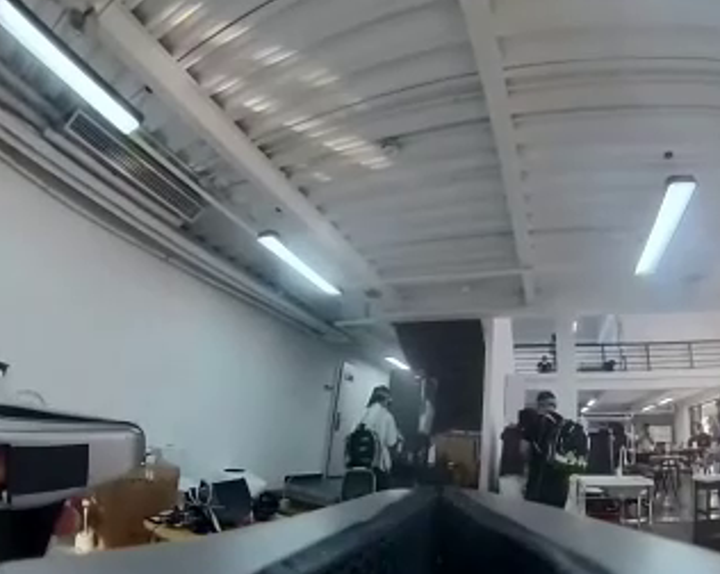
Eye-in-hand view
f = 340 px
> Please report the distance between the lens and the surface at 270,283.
435.1 cm
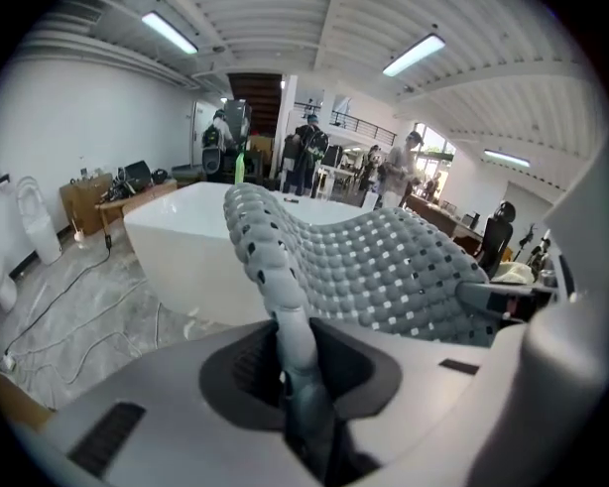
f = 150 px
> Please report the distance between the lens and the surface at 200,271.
49.5 cm
